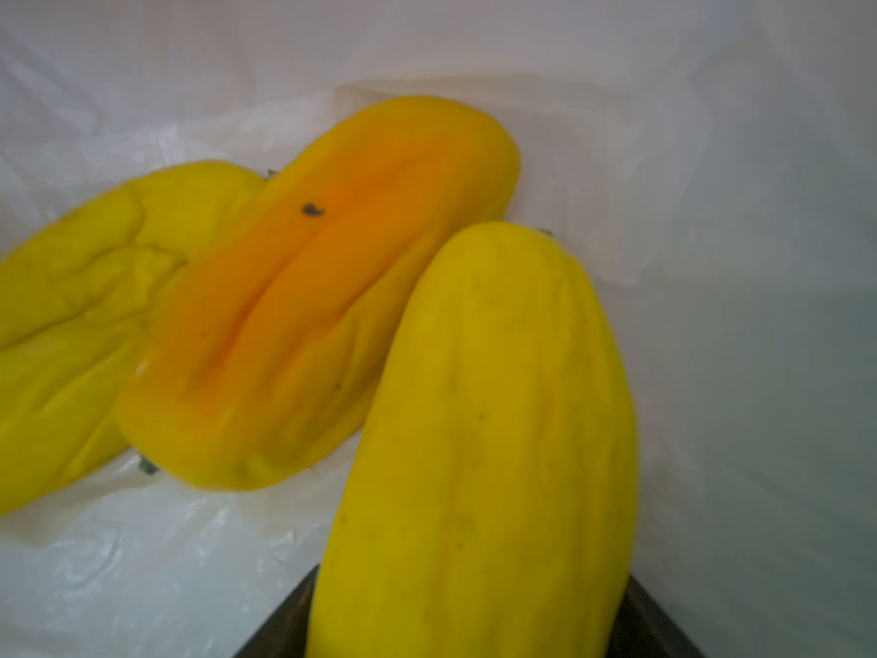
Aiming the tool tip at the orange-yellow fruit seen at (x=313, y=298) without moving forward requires 1.5 inches left and 2.3 inches up.
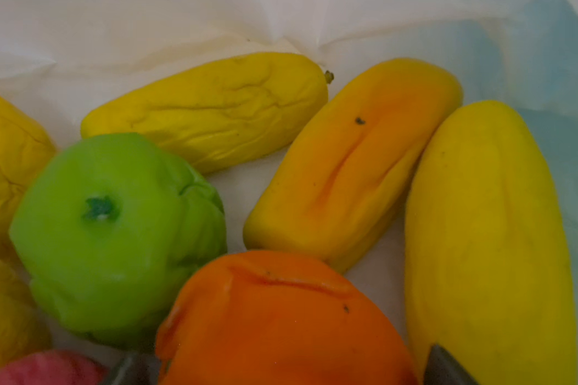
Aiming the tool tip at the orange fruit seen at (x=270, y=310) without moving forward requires 0.2 inches left and 0.9 inches up.
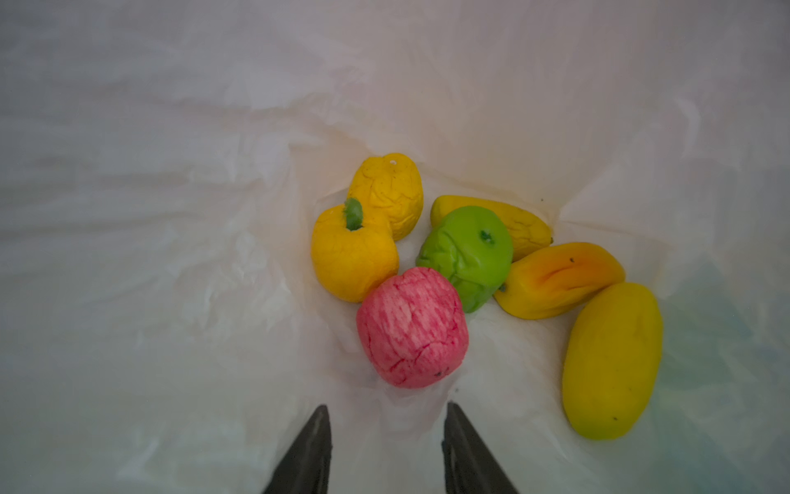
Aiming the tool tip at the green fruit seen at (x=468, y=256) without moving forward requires 2.0 inches right and 0.3 inches up.
